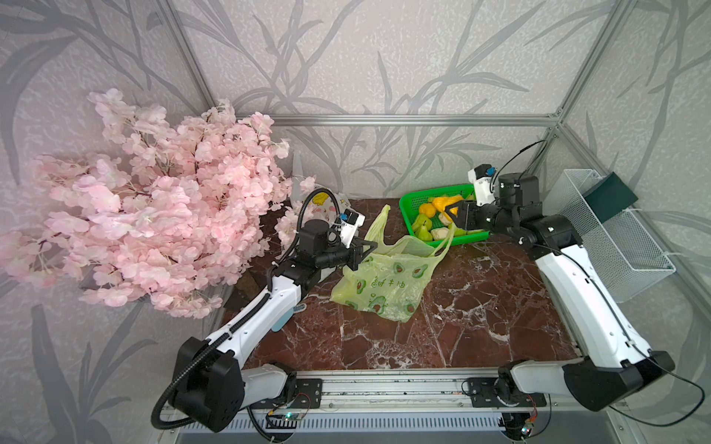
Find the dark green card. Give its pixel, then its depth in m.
(607, 198), 0.744 m
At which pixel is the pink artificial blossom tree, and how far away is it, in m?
(170, 212), 0.423 m
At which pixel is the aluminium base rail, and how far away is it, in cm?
(436, 400), 73.9 cm
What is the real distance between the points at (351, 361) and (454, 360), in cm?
30.4
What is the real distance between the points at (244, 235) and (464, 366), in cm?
70.7
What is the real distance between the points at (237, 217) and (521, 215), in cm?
54.9
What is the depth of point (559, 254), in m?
0.445
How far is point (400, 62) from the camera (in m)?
0.845
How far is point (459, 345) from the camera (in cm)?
83.6
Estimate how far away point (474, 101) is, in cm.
93.8
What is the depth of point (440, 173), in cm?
117.8
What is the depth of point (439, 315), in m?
0.896
